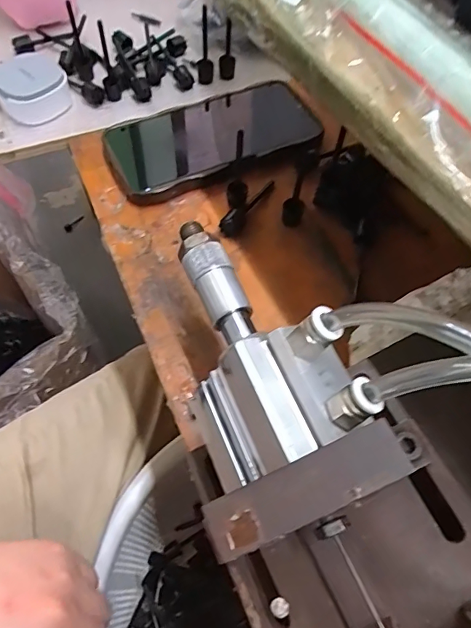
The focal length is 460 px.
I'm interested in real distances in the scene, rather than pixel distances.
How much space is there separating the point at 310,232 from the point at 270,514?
224mm

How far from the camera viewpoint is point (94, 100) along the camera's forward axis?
1.293 feet

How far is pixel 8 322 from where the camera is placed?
0.86m

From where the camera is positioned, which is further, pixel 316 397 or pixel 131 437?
pixel 131 437

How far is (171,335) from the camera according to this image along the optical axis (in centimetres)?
29.2

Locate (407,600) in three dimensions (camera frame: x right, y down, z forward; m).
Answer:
(0.072, 0.121, 0.193)

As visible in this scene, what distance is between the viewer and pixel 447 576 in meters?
0.19

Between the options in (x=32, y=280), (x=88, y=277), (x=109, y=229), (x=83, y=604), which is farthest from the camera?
(x=88, y=277)

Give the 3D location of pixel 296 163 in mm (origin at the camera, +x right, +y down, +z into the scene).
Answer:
(48, -118, 361)

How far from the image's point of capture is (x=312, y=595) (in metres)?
0.20

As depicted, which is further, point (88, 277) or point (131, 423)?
point (88, 277)

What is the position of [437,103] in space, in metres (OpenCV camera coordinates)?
(0.075, -0.079, 0.171)

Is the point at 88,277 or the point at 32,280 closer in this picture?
the point at 32,280

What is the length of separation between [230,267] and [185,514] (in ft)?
1.20

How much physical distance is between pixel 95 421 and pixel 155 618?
193 mm

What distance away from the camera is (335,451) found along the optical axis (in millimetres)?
156

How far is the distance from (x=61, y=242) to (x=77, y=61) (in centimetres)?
83.2

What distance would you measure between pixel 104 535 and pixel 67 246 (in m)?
0.92

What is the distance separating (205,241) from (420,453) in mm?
140

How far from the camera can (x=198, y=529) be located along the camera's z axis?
19.63 inches

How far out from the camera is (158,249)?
32.4cm

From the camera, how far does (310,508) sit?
15.1cm

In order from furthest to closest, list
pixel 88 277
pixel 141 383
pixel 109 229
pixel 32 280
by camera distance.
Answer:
pixel 88 277 → pixel 32 280 → pixel 141 383 → pixel 109 229
